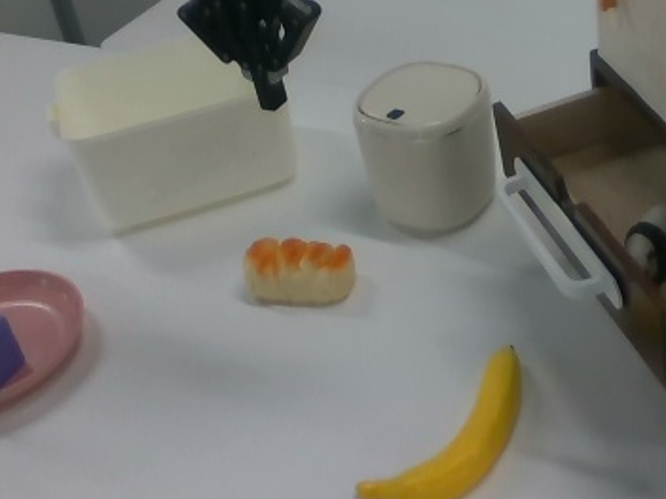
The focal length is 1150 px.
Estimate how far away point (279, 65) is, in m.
0.915
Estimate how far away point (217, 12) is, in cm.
90.4
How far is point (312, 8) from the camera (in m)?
0.890
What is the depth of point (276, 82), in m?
0.935
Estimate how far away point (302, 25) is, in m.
0.881
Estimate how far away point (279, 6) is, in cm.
90.3
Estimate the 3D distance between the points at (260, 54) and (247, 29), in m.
0.025
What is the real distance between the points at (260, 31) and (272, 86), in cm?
5.2
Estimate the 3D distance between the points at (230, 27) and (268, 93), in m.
0.064
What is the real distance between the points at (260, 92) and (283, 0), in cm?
9.1
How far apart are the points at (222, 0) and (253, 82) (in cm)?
7.5
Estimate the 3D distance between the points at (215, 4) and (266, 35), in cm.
4.6
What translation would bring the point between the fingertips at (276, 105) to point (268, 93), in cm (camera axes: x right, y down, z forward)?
-0.3, -0.8, -2.0
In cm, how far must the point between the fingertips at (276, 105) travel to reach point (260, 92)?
2.2
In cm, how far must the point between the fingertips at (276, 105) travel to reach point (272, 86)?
2.5
